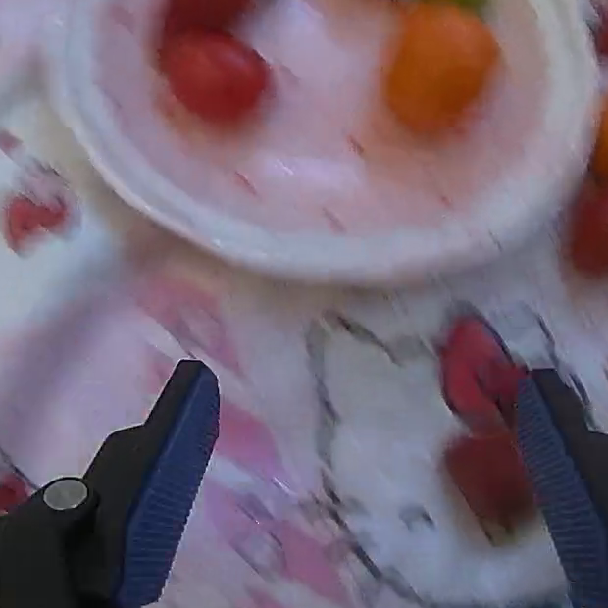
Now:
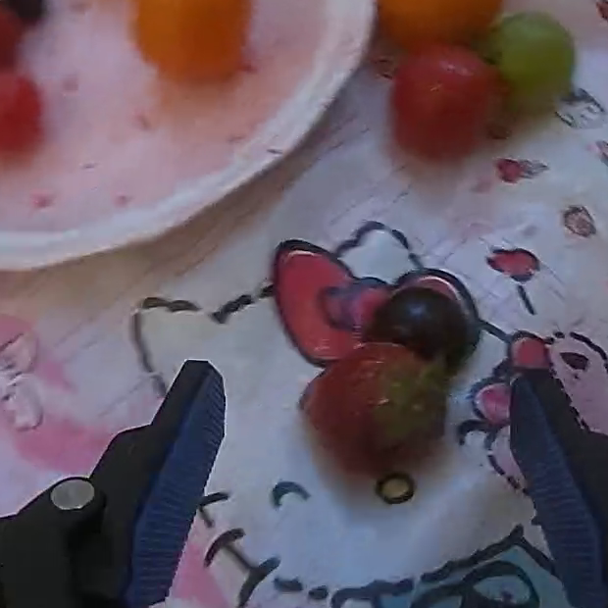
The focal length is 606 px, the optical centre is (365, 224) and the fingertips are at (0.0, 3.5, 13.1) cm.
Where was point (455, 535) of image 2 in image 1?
[532, 579]
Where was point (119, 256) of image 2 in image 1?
[330, 276]
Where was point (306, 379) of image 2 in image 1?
[450, 429]
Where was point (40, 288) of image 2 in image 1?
[234, 273]
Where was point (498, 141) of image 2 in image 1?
out of view
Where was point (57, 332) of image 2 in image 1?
[238, 317]
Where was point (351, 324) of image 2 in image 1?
[496, 395]
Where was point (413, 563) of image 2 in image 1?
[501, 594]
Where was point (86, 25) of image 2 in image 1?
[315, 23]
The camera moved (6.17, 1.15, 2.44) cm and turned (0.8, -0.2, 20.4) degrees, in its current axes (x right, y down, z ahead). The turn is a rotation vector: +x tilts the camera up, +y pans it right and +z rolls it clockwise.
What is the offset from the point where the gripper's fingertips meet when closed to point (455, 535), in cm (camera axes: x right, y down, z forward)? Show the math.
Match in image 1: (532, 579)
Lens distortion: too large to triangulate
Estimated depth ≈ 12.2 cm
Right of the camera ≈ 2.0 cm
Down from the camera ≈ 7.0 cm
Offset = (right, down, depth) - fingertips = (2.0, 7.0, 12.2) - (0.0, 3.5, 13.1) = (2.0, 3.5, -0.9) cm
Is that point where the fingertips would close? no
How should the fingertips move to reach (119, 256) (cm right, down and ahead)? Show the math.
Match in image 1: (330, 276)
Lens distortion: noticeable, but triangulation still works here
Without the rotation = (330, 276) rotated by (-0.8, 0.2, -20.4) degrees = (354, 293)
Shift in x = 354 - 119 = 235 px
Pixels from centre = 354 - 365 = -11 px
Depth = (focal length * move right - pixels from centre * move ahead) / shift = (606 * 6.17 - (-11) * 2.44) / 235 = (3739.02 - (-26.84)) / 235 = 3765.86 / 235 = 16.0 cm
Right of the camera ≈ -6.9 cm
Down from the camera ≈ 0.9 cm
Offset = (right, down, depth) - fingertips = (-6.9, 0.9, 16.0) - (0.0, 3.5, 13.1) = (-6.9, -2.6, 2.9) cm
Is that point where the fingertips would close? no
